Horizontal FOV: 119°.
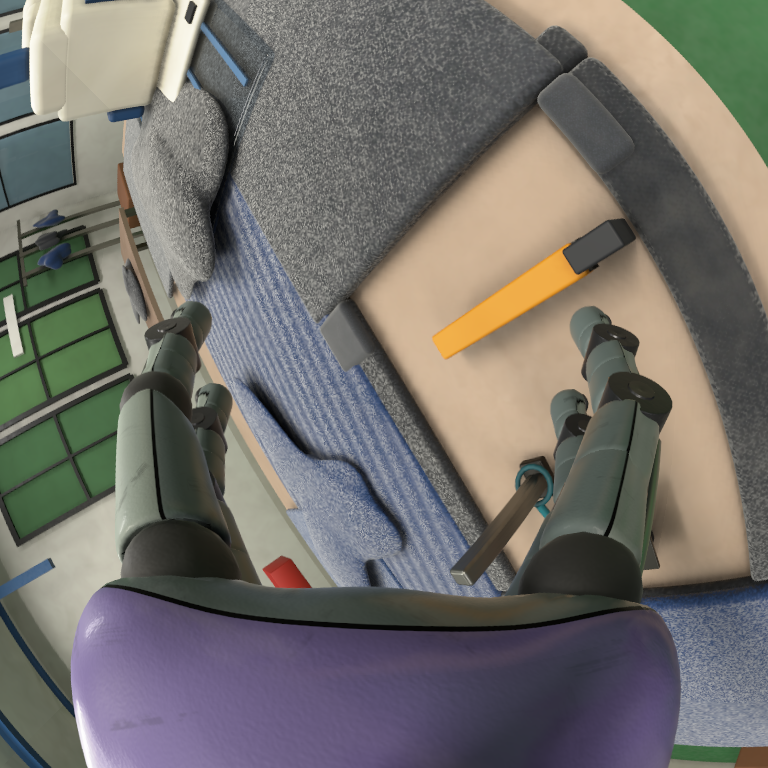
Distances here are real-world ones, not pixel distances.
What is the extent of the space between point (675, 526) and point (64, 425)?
15.851ft

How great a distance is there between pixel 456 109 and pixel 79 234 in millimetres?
5349

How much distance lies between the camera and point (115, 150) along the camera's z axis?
3495mm

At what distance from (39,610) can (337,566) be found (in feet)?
13.93

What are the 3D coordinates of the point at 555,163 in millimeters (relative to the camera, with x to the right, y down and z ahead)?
(169, -218, 295)

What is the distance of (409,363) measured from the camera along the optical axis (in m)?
0.57

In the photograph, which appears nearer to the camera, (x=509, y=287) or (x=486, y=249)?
(x=509, y=287)

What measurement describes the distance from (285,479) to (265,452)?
0.18 m

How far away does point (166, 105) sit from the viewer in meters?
0.68

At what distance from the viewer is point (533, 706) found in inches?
0.85

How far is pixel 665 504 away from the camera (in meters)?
0.34

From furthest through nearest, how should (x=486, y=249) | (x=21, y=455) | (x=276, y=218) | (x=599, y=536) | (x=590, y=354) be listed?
(x=21, y=455) > (x=276, y=218) > (x=486, y=249) > (x=590, y=354) > (x=599, y=536)

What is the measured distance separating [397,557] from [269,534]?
3.72 m

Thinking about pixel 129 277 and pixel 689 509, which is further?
pixel 129 277

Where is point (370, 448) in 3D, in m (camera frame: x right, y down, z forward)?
(-0.025, 0.121, 0.690)

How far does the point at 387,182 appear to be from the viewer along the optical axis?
0.41 m

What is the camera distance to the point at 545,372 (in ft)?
1.33

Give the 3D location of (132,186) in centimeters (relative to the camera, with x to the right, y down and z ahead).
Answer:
(-119.9, -94.1, 130.8)

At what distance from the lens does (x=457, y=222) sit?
0.41 metres

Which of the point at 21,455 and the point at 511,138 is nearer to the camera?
the point at 511,138

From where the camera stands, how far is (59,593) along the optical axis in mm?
2431

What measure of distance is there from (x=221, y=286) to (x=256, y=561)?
151.60 inches

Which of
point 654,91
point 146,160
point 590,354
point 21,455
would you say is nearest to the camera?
point 590,354
